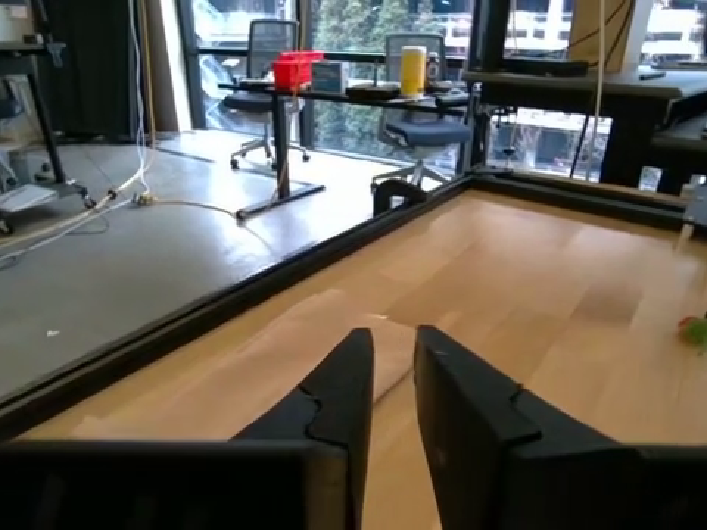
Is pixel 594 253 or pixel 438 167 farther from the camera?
pixel 438 167

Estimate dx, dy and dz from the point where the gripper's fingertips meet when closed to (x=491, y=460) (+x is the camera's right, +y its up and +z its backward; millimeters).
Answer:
(8, -5, 49)

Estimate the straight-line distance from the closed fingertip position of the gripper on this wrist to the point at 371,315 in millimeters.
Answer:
302

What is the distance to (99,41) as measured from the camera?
12.374 feet

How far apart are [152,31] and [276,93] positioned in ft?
8.408

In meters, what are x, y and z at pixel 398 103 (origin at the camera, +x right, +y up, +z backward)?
(0.192, 0.688, -2.040)

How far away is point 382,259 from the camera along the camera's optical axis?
0.549 meters

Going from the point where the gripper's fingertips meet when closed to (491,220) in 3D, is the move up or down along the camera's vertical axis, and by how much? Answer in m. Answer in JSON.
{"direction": "up", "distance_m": 0.084}

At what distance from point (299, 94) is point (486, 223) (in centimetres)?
194.9

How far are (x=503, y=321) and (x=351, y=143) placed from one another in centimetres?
363.1

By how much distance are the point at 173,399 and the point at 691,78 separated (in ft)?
3.855

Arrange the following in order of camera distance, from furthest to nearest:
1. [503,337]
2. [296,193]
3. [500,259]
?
[296,193] → [500,259] → [503,337]

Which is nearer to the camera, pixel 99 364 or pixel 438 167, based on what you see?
pixel 99 364

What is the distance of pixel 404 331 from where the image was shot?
0.392 metres

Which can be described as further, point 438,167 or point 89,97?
point 89,97

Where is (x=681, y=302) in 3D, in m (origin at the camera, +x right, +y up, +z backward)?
(0.327, -0.037, -0.472)

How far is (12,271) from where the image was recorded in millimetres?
2238

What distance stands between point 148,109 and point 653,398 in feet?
15.487

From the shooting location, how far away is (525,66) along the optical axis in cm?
109.6

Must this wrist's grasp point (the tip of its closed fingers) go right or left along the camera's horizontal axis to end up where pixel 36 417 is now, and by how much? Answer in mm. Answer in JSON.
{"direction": "left", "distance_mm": 216}

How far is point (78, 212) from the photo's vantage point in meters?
2.942

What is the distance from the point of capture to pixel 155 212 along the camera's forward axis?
295.7 cm

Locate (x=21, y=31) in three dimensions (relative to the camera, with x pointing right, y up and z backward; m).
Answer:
(-2.139, 1.504, -3.045)

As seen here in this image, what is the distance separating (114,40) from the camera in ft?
12.302

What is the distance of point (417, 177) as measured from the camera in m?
3.374

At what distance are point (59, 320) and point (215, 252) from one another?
0.797 meters

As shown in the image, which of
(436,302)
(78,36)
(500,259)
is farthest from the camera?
(78,36)
